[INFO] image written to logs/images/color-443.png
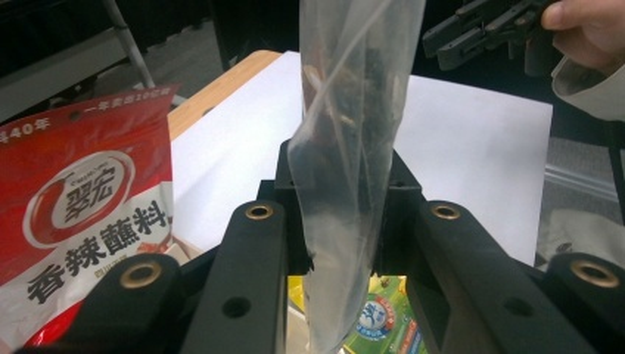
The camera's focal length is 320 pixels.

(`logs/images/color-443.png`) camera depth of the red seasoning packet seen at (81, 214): 231 mm
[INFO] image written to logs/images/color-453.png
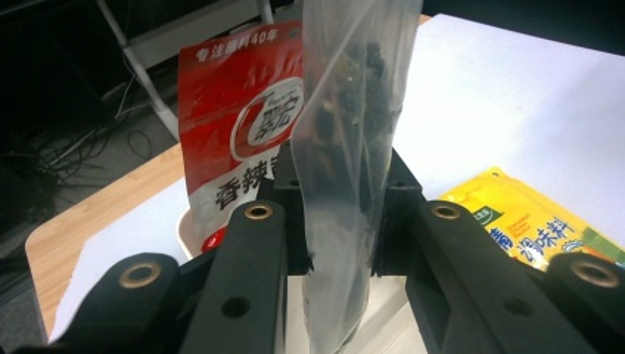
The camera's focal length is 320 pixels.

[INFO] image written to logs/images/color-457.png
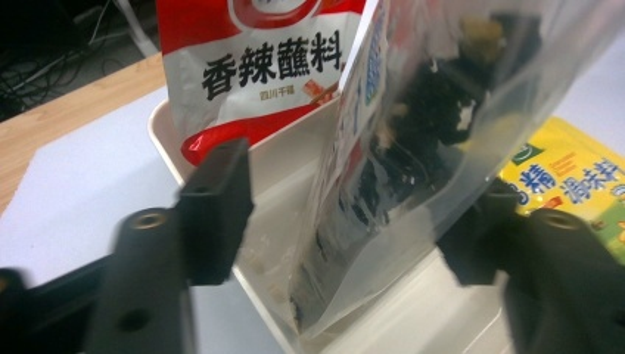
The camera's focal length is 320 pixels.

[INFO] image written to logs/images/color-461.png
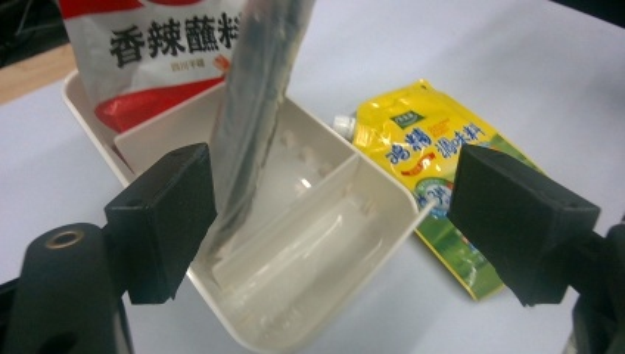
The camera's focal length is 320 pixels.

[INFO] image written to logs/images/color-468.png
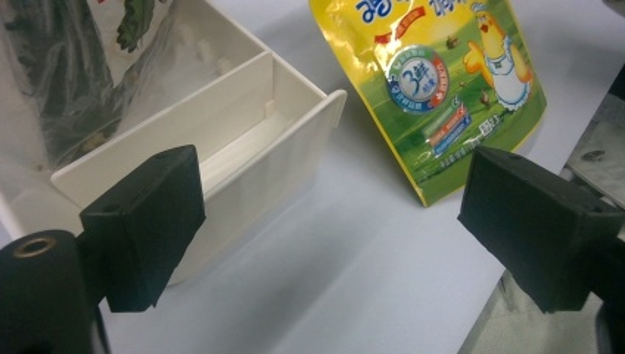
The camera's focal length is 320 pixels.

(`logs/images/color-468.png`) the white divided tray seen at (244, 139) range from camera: 223 mm
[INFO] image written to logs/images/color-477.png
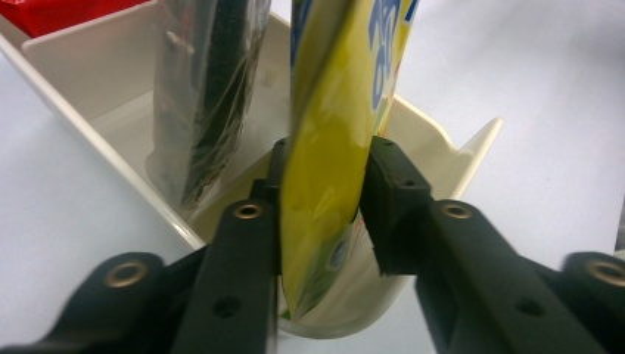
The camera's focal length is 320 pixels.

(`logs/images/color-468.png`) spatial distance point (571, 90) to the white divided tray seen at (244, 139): 302 mm
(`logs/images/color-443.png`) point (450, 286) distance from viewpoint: 61 mm
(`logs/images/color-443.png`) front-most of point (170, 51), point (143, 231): Point (143, 231)
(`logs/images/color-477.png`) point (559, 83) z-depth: 316 mm
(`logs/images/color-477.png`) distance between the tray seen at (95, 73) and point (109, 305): 179 mm
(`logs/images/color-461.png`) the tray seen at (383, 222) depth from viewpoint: 250 mm
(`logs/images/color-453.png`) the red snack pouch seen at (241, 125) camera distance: 210 mm
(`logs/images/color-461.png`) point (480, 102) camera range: 359 mm
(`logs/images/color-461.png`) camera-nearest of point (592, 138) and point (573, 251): Point (573, 251)
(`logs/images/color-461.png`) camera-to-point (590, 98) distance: 373 mm
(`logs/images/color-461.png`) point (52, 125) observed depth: 312 mm
